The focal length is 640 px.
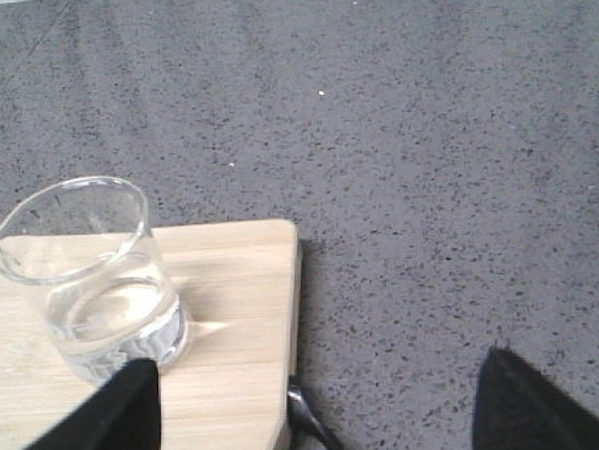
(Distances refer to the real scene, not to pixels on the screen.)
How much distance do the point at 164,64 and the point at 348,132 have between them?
0.546ft

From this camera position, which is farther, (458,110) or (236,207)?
(458,110)

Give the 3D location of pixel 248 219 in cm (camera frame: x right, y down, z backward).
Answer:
(-2.5, -0.3, -31.7)

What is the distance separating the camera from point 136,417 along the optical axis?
9.8cm

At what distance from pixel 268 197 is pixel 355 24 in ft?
0.643

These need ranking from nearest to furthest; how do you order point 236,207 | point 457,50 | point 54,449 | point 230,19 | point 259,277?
point 54,449 < point 259,277 < point 236,207 < point 457,50 < point 230,19

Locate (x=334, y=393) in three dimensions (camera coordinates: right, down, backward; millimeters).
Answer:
(13, 62, -236)

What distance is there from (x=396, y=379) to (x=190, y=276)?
0.304 feet

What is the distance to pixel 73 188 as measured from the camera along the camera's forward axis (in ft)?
0.723

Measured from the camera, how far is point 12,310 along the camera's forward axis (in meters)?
0.267

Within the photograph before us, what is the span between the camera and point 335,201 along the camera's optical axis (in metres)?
0.319

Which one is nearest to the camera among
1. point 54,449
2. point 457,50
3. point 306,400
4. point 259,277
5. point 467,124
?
point 54,449

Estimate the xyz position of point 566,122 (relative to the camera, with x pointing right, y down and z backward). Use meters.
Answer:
(0.143, -0.055, -0.341)

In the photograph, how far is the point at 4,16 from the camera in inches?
22.04

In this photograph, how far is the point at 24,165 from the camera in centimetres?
38.4

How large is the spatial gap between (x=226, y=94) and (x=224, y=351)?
22.2 centimetres

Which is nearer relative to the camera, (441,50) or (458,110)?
(458,110)

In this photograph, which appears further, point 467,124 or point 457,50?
point 457,50

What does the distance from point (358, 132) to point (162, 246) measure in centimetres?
13.6

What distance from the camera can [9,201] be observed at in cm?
35.8

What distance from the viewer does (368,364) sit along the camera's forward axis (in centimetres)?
24.3

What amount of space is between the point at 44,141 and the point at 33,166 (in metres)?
0.025

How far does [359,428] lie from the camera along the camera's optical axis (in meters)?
0.224
